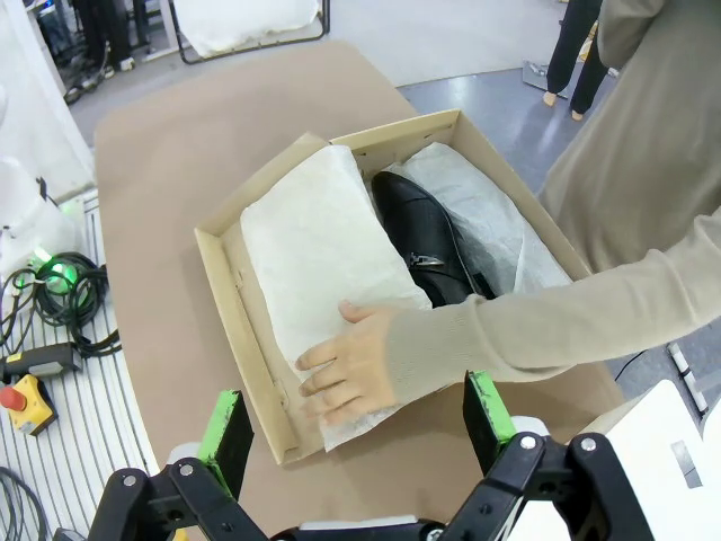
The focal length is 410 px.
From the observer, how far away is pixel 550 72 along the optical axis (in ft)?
6.944

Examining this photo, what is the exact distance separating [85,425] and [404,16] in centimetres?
322.7

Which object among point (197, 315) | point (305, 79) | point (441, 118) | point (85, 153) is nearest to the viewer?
point (197, 315)

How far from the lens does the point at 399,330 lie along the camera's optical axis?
33.2 centimetres

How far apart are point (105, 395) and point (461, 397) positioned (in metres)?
0.566

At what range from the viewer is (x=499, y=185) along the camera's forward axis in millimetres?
540

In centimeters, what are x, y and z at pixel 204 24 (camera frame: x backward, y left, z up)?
(-205.0, 97.2, 157.7)

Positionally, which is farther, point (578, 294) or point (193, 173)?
point (193, 173)

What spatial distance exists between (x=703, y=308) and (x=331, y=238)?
0.403 m

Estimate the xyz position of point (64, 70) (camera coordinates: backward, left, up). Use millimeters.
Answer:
(-2189, 2234, 1569)

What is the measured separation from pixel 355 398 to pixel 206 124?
1.936 ft

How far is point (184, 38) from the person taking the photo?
220.8cm

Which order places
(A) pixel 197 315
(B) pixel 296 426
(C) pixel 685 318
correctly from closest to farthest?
(C) pixel 685 318
(B) pixel 296 426
(A) pixel 197 315

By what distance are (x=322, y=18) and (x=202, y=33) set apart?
2.681 ft

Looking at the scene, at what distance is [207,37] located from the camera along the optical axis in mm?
2143

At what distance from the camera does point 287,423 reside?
0.451 metres

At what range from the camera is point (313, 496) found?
0.414m

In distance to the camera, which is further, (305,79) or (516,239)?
(305,79)

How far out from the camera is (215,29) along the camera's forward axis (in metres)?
2.119

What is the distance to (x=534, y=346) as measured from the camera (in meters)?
0.309

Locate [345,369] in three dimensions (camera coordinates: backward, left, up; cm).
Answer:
(-34.9, 1.4, -7.9)

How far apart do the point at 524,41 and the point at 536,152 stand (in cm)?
142.2
